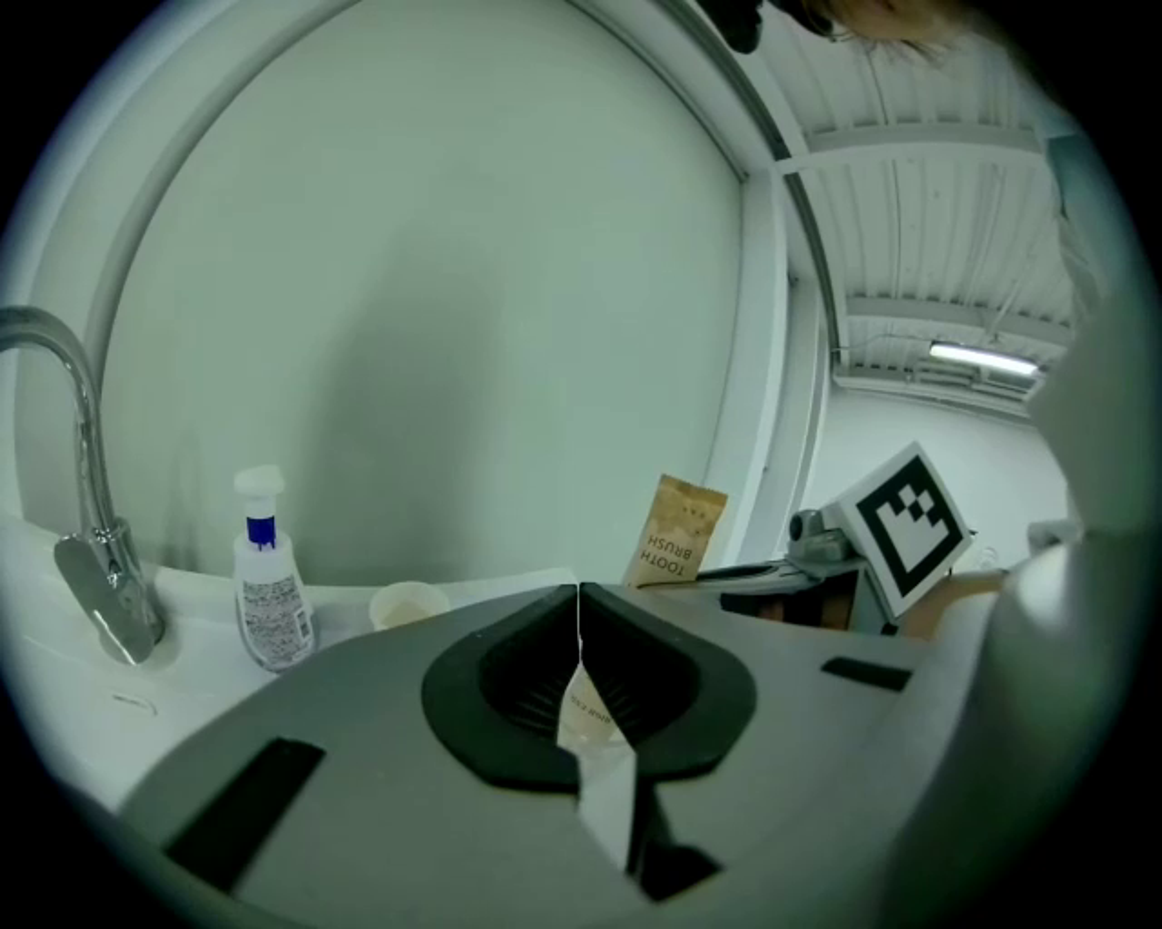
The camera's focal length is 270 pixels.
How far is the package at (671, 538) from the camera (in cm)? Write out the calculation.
Real span ~ 4.1 cm
Endpoints: (644, 528), (706, 551)
Span in the image = sqrt((706 - 644)**2 + (551 - 528)**2) = 66 px
Depth = focal length * real span / span in the image = 270 * 4.1 / 66 = 16.8 cm
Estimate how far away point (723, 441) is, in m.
0.934
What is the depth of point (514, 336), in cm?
42.8
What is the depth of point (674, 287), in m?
0.662
